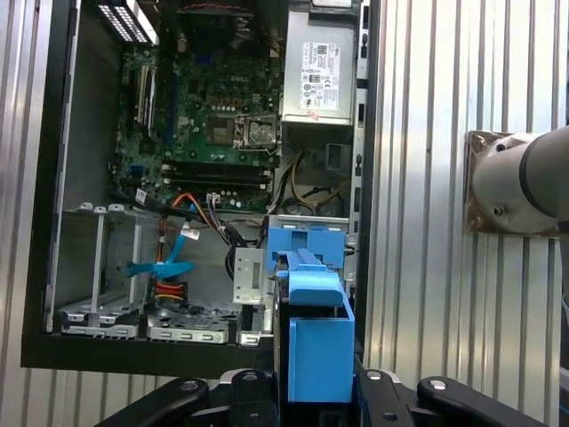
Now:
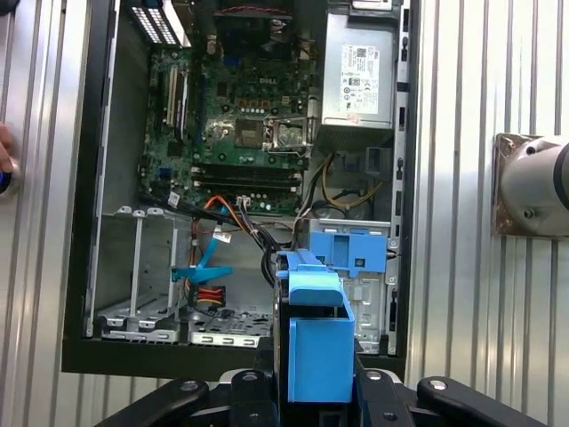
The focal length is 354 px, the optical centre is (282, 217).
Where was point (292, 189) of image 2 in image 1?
[262, 186]
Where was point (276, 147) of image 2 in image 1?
[246, 144]
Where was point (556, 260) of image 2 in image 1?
[527, 257]
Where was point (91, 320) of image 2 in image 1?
[51, 316]
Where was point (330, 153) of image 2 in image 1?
[300, 150]
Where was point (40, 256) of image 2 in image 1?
[13, 253]
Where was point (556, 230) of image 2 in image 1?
[526, 228]
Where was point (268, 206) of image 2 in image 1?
[239, 204]
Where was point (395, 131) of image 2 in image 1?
[354, 127]
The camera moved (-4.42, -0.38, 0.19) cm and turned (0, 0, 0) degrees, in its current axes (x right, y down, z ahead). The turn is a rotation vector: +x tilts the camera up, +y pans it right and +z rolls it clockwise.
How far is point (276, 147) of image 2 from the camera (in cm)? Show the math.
Match in image 1: (246, 144)
Lens distortion: small
Corrected for the turn = (246, 144) rotated by (0, 0, 0) degrees = (246, 144)
Parallax in x = 246 − 276 = -30 px
Pixels from centre = 246 − 282 = -36 px
Depth = (focal length × move right − pixels from centre × move ahead) ÷ parallax = (354 × (-4.42) − (-36) × 0.19) ÷ (-30) = (-1564.68 − (-6.84)) ÷ (-30) = -1557.84 ÷ (-30) = 51.9 cm
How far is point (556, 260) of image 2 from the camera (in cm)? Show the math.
Match in image 1: (527, 257)
Lens distortion: small
Corrected for the turn = (527, 257) rotated by (0, 0, 0) degrees = (527, 257)
Parallax in x = 527 − 556 = -29 px
Pixels from centre = 527 − 282 = 245 px
Depth = (focal length × move right − pixels from centre × move ahead) ÷ parallax = (354 × (-4.42) − 245 × 0.19) ÷ (-29) = (-1564.68 − 46.55) ÷ (-29) = -1611.23 ÷ (-29) = 55.6 cm
